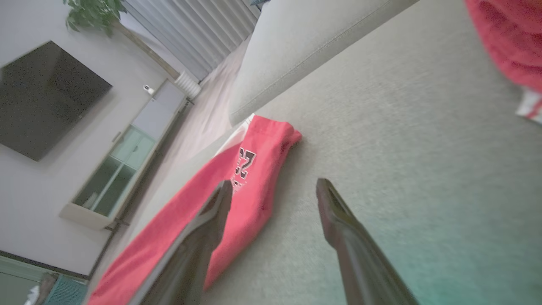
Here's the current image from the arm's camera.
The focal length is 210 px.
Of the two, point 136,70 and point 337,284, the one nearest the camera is point 337,284.
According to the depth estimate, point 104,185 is 1.90 meters from the camera.
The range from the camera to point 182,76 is 3.14 meters.
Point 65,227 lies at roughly 1.78 meters from the camera.
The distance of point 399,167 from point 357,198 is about 0.03 meters.
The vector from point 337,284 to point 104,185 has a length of 2.38 meters.
